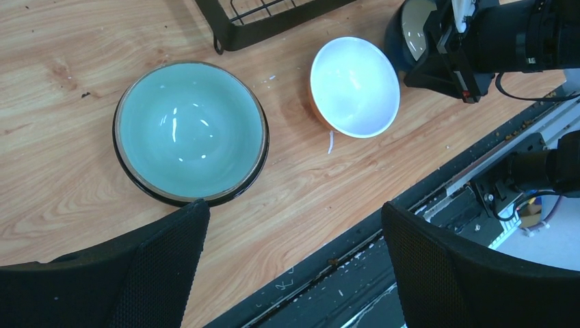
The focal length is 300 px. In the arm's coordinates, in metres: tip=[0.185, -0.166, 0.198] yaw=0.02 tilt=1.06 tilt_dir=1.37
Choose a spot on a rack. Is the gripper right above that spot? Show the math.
Rack: pixel (244, 14)
Where the gripper would land: (233, 206)
Gap right in the picture: about -0.002 m
Gap up in the picture: about 0.220 m
Picture right, in the arm's axes = (cos(yaw), sin(yaw)) = (cos(0.02), sin(0.02)) = (1.000, 0.020)
Picture up, in the arm's axes = (-sin(yaw), cos(yaw)) = (-0.020, 1.000)
Move = gap right * picture right + gap up * picture up = -0.002 * (1.000, 0.020) + 0.220 * (-0.020, 1.000) = (-0.006, 0.220) m
New position = tip + move = (0.185, -0.166) + (-0.006, 0.220) = (0.179, 0.054) m
Length of the move = sqrt((-0.006)^2 + 0.220^2) = 0.220 m
Lined up (within 0.02 m)? 0.220 >= 0.02, so no
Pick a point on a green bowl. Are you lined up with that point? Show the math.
Green bowl: pixel (190, 124)
Where the gripper would land: (233, 206)
Gap right in the picture: about -0.050 m
Gap up in the picture: about 0.076 m
Picture right, in the arm's axes = (cos(yaw), sin(yaw)) = (cos(0.02), sin(0.02)) = (1.000, 0.020)
Picture up, in the arm's axes = (-sin(yaw), cos(yaw)) = (-0.020, 1.000)
Move = gap right * picture right + gap up * picture up = -0.050 * (1.000, 0.020) + 0.076 * (-0.020, 1.000) = (-0.052, 0.075) m
New position = tip + move = (0.185, -0.166) + (-0.052, 0.075) = (0.133, -0.091) m
Length of the move = sqrt((-0.052)^2 + 0.075^2) = 0.091 m
Lined up (within 0.02 m)? 0.091 >= 0.02, so no
